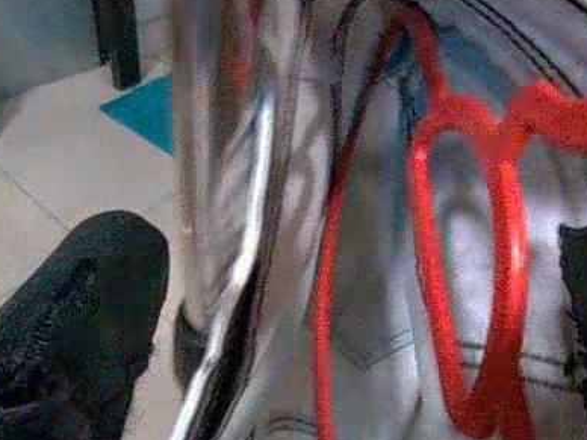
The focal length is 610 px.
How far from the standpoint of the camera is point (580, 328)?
0.322 ft

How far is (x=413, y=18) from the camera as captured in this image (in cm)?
17.2

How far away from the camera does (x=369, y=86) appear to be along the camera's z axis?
187 mm

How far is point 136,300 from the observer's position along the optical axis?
9.2cm

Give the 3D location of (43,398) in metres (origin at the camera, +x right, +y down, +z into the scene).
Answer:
(-0.026, 0.019, 0.067)

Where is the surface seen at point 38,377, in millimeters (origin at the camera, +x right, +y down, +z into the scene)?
(-27, 17, 67)

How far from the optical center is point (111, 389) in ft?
0.273

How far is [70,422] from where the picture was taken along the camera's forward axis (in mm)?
71

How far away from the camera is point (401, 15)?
6.85 inches

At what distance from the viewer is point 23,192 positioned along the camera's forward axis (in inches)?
45.78

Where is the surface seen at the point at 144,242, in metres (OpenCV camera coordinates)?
(-0.023, 0.003, 0.096)

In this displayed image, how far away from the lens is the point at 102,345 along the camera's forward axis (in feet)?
0.264
